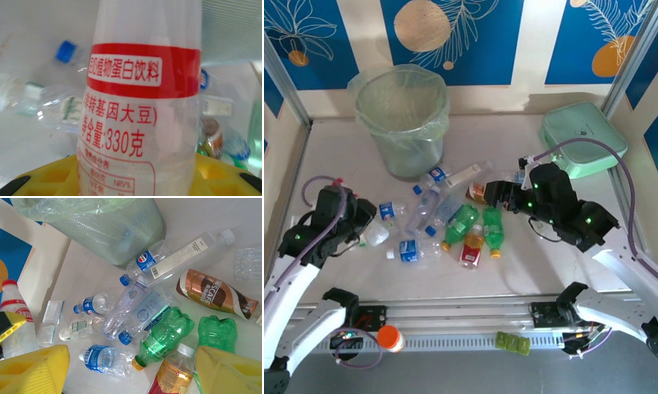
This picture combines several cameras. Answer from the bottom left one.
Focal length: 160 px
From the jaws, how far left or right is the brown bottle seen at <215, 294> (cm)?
14.7cm right.
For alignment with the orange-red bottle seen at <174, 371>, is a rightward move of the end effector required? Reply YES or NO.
YES.
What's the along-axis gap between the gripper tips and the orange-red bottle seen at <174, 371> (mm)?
119mm.
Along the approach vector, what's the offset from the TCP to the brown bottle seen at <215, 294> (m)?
0.186m.
